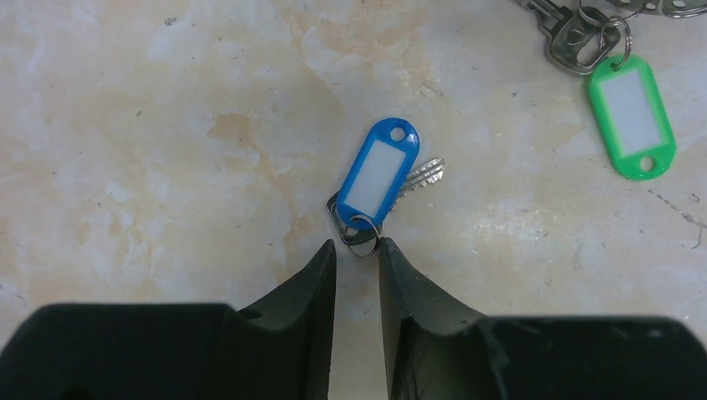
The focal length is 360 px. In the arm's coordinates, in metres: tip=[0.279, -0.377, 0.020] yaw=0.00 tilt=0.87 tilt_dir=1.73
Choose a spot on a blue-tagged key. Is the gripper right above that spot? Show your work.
Blue-tagged key: pixel (388, 152)
Going straight down, the gripper lands at: (361, 245)
Offset right in the image ≈ 0.012 m
Offset up in the image ≈ 0.039 m
Image right, in the arm's axes = (cos(yaw), sin(yaw)) = (cos(0.00), sin(0.00)) = (1.000, 0.000)
Image up, in the arm's axes = (-sin(yaw), cos(yaw)) = (0.000, 1.000)
Move = offset right × image right + offset up × image up = 0.012 × (1.000, 0.000) + 0.039 × (0.000, 1.000) = (0.012, 0.039) m
Target = tip + move = (0.279, -0.377) + (0.012, 0.039) = (0.291, -0.338) m
Distance to move = √(0.012² + 0.039²) = 0.041 m
Lined up (within 0.02 m)? 0.041 ≥ 0.02, so no
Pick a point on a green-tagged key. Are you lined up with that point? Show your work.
Green-tagged key: pixel (624, 93)
Going straight down, the gripper lands at: (361, 245)
Offset right in the image ≈ 0.102 m
Offset up in the image ≈ 0.060 m
Image right, in the arm's axes = (cos(yaw), sin(yaw)) = (cos(0.00), sin(0.00)) = (1.000, 0.000)
Image up, in the arm's axes = (-sin(yaw), cos(yaw)) = (0.000, 1.000)
Move = offset right × image right + offset up × image up = 0.102 × (1.000, 0.000) + 0.060 × (0.000, 1.000) = (0.102, 0.060) m
Target = tip + move = (0.279, -0.377) + (0.102, 0.060) = (0.381, -0.317) m
Distance to move = √(0.102² + 0.060²) = 0.118 m
Lined up (within 0.02 m)? 0.118 ≥ 0.02, so no
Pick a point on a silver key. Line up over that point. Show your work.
Silver key: pixel (570, 33)
Going straight down, the gripper lands at: (361, 245)
Offset right in the image ≈ 0.083 m
Offset up in the image ≈ 0.084 m
Image right, in the arm's axes = (cos(yaw), sin(yaw)) = (cos(0.00), sin(0.00)) = (1.000, 0.000)
Image up, in the arm's axes = (-sin(yaw), cos(yaw)) = (0.000, 1.000)
Move = offset right × image right + offset up × image up = 0.083 × (1.000, 0.000) + 0.084 × (0.000, 1.000) = (0.083, 0.084) m
Target = tip + move = (0.279, -0.377) + (0.083, 0.084) = (0.362, -0.293) m
Distance to move = √(0.083² + 0.084²) = 0.118 m
Lined up before moving (within 0.02 m)? 0.118 ≥ 0.02, so no
